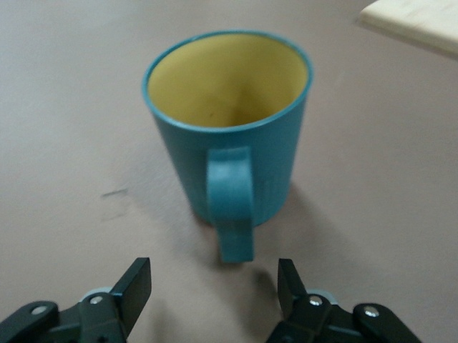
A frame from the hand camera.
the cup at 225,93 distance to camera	19 cm
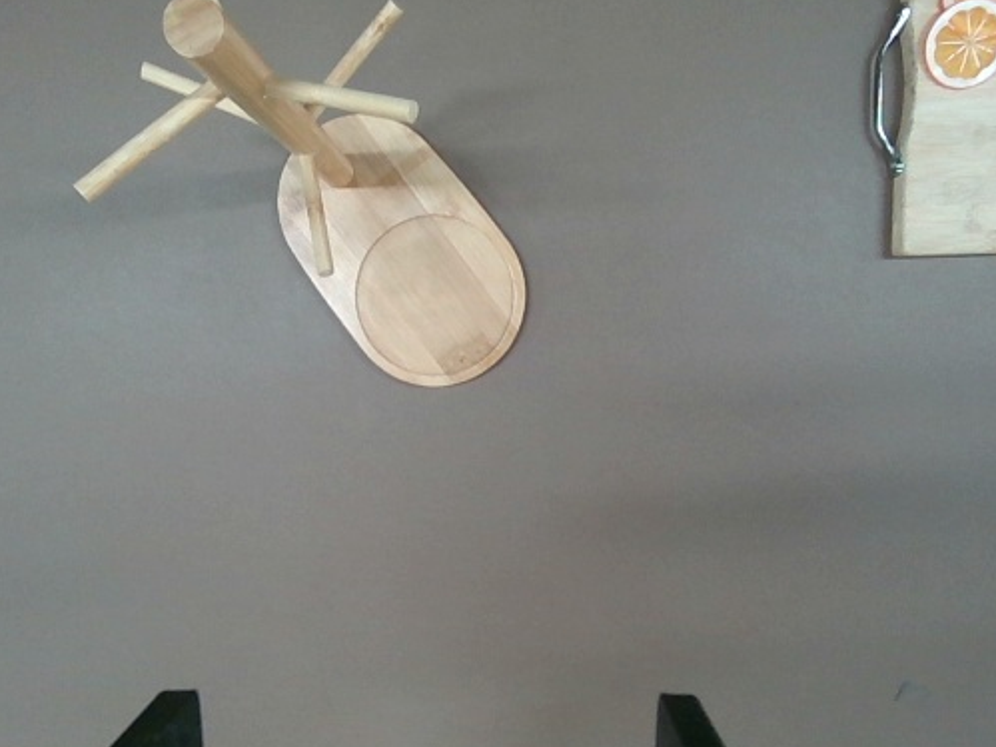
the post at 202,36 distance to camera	30 cm
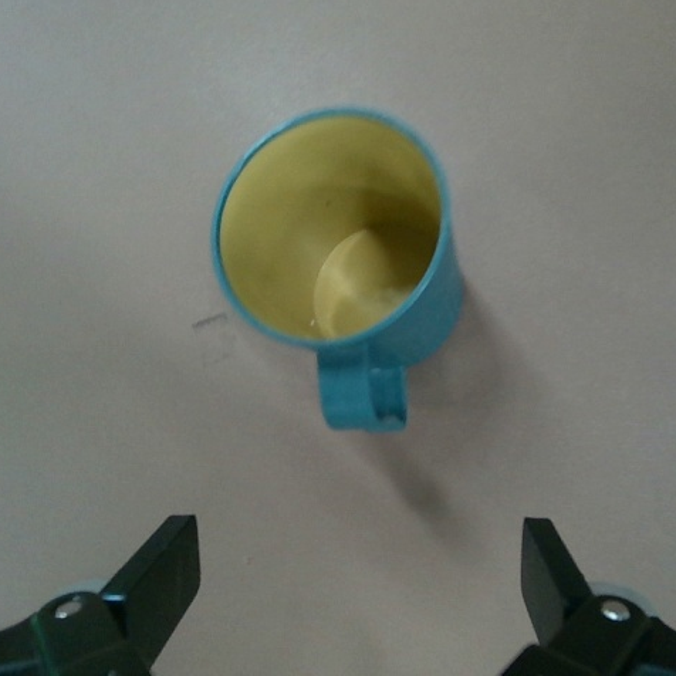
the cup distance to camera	27 cm
